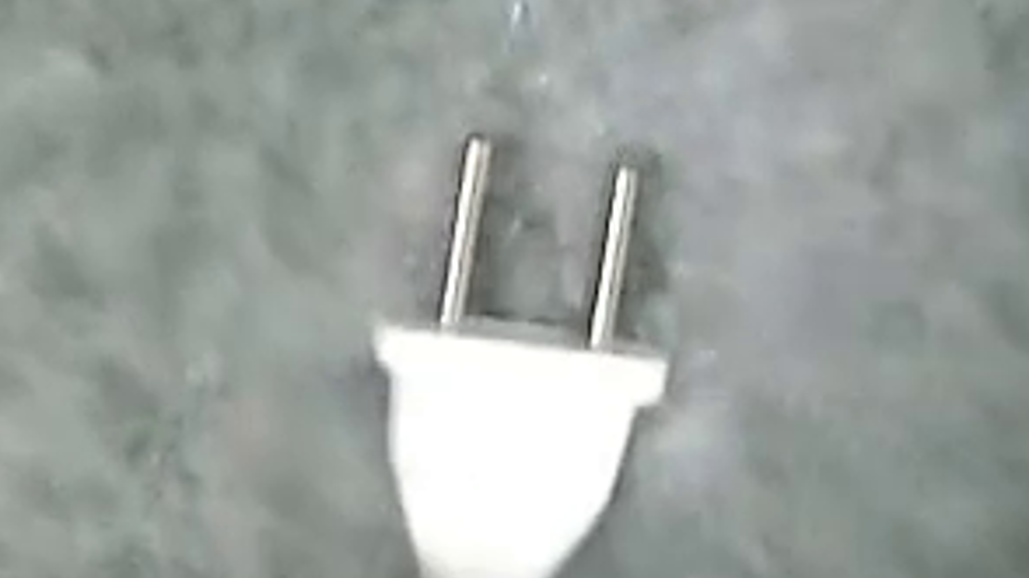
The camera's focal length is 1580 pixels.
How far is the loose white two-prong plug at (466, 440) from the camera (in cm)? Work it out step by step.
Physical size ≈ 2.2 cm
Edge pixels: (389, 406), (607, 502)
Size in the image = sqrt((607 - 389)^2 + (502 - 406)^2) = 238 px
Distance = focal length * physical size / size in the image = 1580 * 2.2 / 238 = 14.6 cm
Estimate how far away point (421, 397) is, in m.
0.138
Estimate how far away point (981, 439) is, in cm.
15.5
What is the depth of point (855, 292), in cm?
14.9
